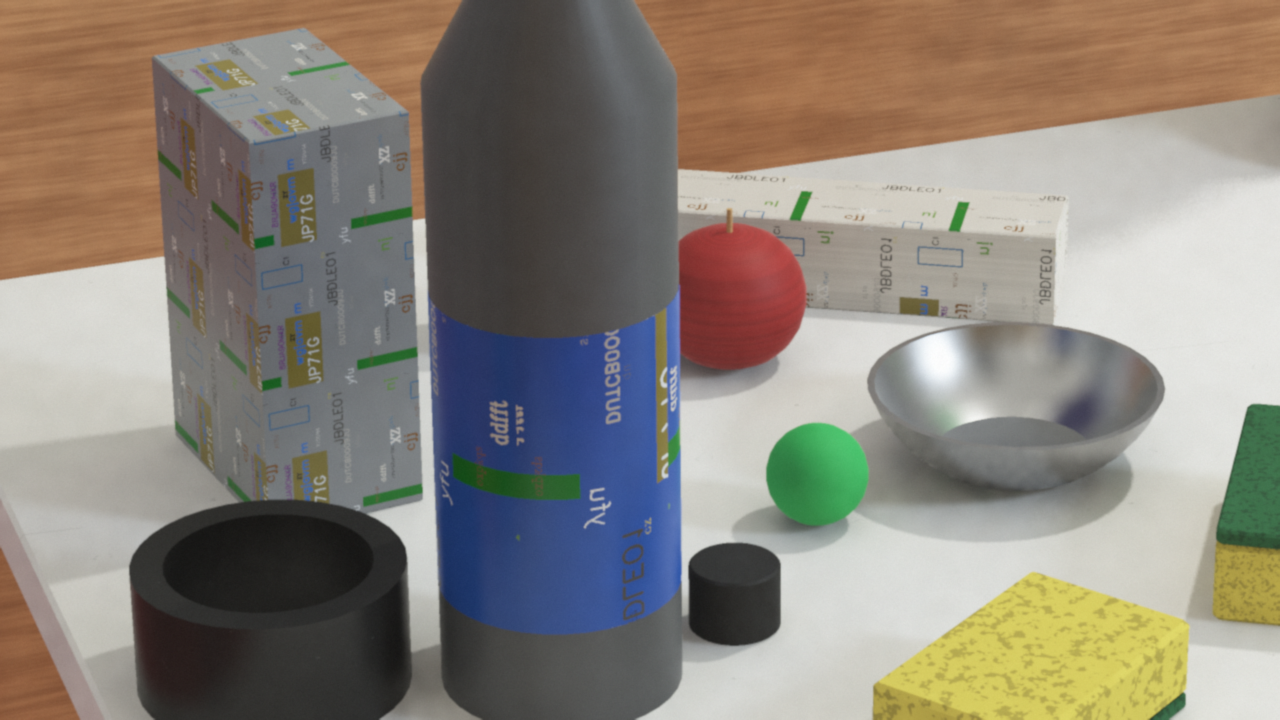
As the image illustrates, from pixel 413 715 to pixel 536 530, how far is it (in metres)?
0.094

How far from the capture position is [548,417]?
5.009 feet

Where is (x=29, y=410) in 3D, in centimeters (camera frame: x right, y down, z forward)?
(-25.1, 2.1, 182.4)

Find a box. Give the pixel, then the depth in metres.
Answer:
(290, 272), 1.678 metres

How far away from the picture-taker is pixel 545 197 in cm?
149.2

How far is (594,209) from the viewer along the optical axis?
4.910 feet

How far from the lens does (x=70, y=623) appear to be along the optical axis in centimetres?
165.8

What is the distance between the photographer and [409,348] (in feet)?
5.628

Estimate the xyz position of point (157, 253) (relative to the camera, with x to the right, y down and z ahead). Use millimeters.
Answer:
(-239, -53, 2204)

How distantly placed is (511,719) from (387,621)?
56mm

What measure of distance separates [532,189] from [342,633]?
0.601 feet

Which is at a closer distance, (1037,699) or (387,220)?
(1037,699)

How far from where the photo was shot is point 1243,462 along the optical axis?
1682mm

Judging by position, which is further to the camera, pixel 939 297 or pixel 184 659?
pixel 939 297

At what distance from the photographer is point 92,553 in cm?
170.9

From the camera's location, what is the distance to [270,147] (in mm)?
1654

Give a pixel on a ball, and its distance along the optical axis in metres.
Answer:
(817, 474), 1.698 metres

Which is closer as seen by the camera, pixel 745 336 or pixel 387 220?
pixel 387 220

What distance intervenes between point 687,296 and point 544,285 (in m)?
0.319
